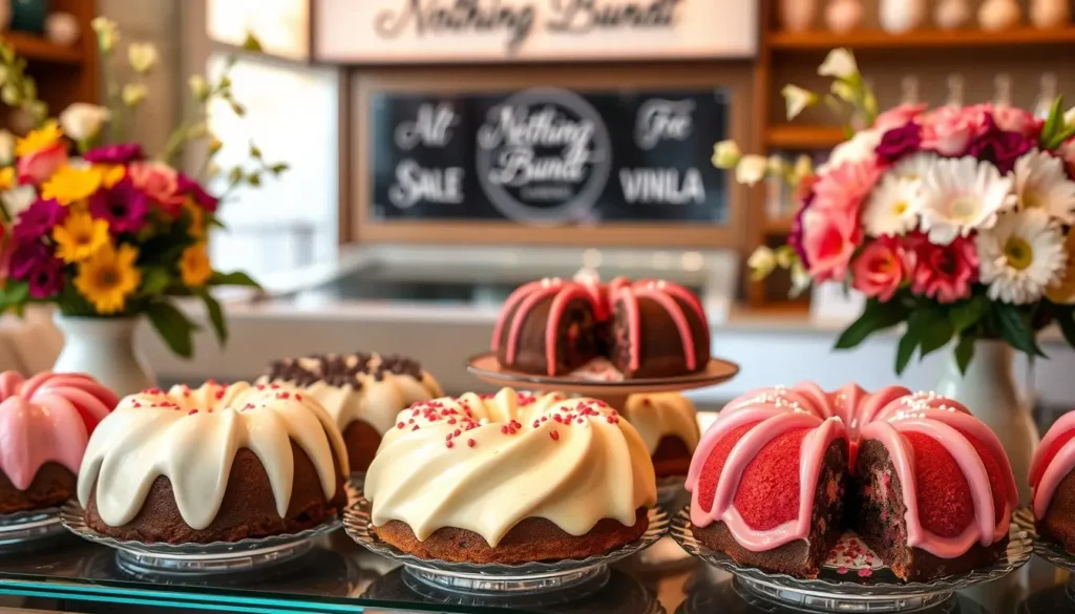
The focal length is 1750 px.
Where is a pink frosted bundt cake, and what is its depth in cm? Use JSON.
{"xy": [851, 480], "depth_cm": 142.2}
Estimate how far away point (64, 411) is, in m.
1.551
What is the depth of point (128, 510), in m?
1.438
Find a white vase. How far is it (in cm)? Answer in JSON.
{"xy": [996, 403], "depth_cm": 175.3}
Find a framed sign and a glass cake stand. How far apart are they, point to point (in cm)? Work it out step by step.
Framed sign: at (544, 156), depth ≈ 450.8 cm
Glass cake stand: at (501, 573), depth ≈ 138.3 cm
Offset across the image ≈ 59.9 cm
Depth offset = 450.8 - 138.3 = 312.5 cm
Straight-line distance = sqrt(offset across the image^2 + depth offset^2) = sqrt(59.9^2 + 312.5^2) = 318.2 cm
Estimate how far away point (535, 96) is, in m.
4.449
